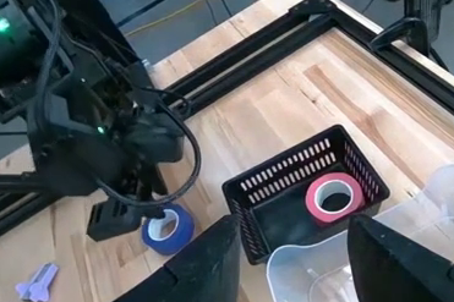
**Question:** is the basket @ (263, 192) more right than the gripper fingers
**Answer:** no

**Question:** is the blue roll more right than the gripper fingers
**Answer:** no

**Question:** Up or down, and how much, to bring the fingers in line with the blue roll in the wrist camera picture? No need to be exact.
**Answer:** 207 mm down

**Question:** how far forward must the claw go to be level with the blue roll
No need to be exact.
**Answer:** 320 mm

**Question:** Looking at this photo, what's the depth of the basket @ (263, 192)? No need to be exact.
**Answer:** 477 mm

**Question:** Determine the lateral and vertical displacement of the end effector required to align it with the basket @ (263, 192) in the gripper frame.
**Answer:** 11 mm left, then 148 mm down

